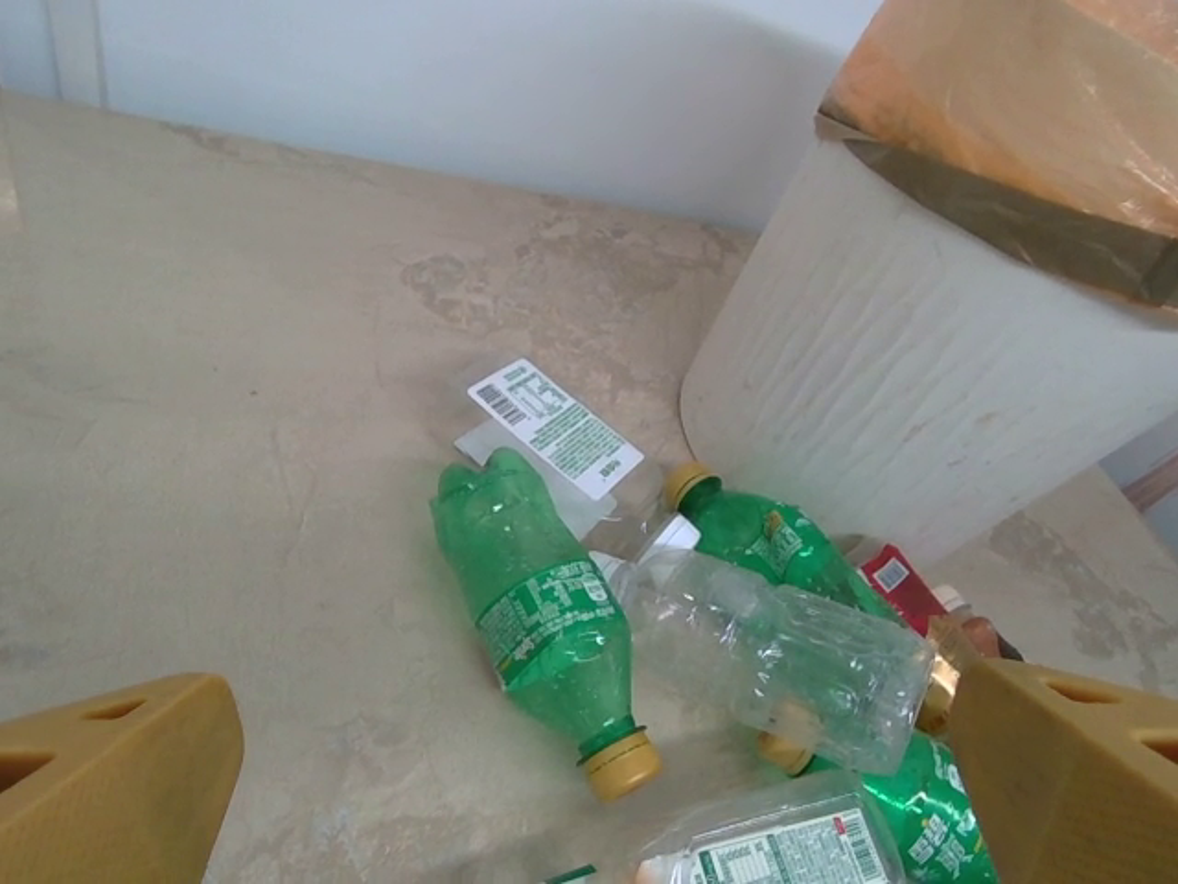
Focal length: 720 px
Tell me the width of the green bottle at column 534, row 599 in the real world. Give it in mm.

60

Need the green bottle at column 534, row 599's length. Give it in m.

0.155

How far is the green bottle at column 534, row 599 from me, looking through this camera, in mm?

298

